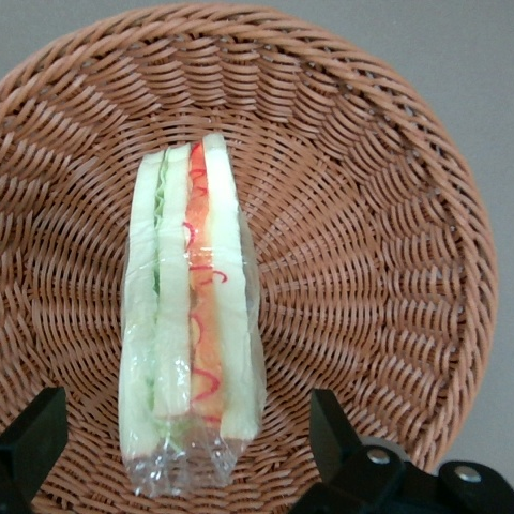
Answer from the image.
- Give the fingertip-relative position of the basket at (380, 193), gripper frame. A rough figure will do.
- 4 in to the right, 3 in up, 3 in forward
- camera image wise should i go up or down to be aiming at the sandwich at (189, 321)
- Up
